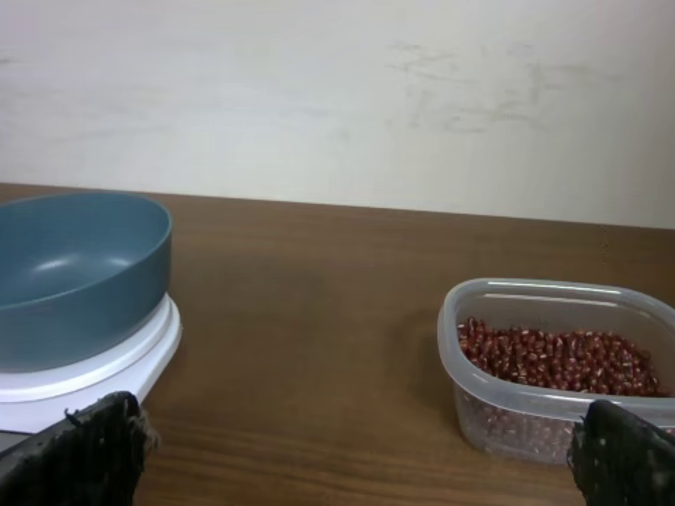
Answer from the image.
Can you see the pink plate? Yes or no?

no

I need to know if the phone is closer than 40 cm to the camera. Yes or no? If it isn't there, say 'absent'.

absent

Point to the scale, then give the depth in centimeters. If it isn't there, say 'absent'.

x=75, y=373, 30.3 cm

Where in the image do you see the red-brown beans, and how far from the camera (in centimeters)? If it isn't there, say 'absent'.

x=554, y=357, 30.0 cm

From where this photo was taken, how far away is the bowl @ x=47, y=281, in centimeters? Just the number. If it isn't there, say 'absent'.

38.6

how far away is the surface at x=672, y=215 from the camera in this shot
Report lengths in centimeters. Just the number.

57.7

